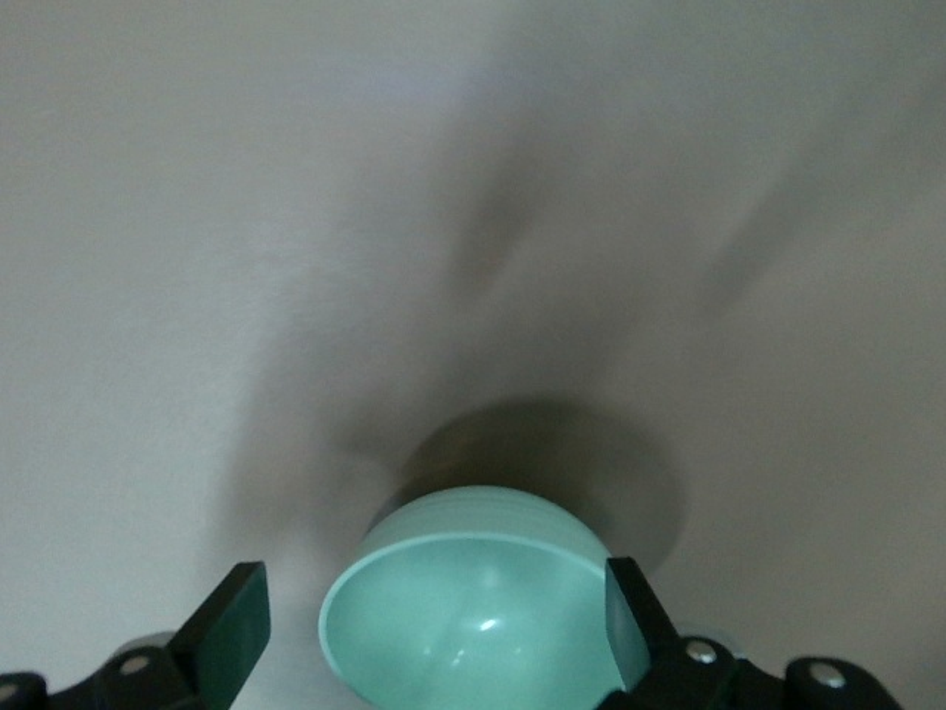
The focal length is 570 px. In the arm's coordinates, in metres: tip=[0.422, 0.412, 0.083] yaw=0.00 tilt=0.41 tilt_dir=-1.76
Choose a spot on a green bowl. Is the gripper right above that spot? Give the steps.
Green bowl: at (467, 605)
Spot straight below the gripper: (465, 393)
Error right in the picture: about 0.001 m
Error up in the picture: about -0.111 m
Picture right, in the arm's axes = (cos(yaw), sin(yaw)) = (cos(0.00), sin(0.00)) = (1.000, 0.000)
Picture up, in the arm's axes = (-sin(yaw), cos(yaw)) = (0.000, 1.000)
Move = error right * picture right + error up * picture up = 0.001 * (1.000, 0.000) + (-0.111) * (0.000, 1.000) = (0.001, -0.111) m
Goal = tip + move = (0.422, 0.412) + (0.001, -0.111) = (0.423, 0.301) m
Length of the move = sqrt(0.001^2 + (-0.111)^2) = 0.111 m
Lined up (within 0.02 m)? 0.111 >= 0.02, so no
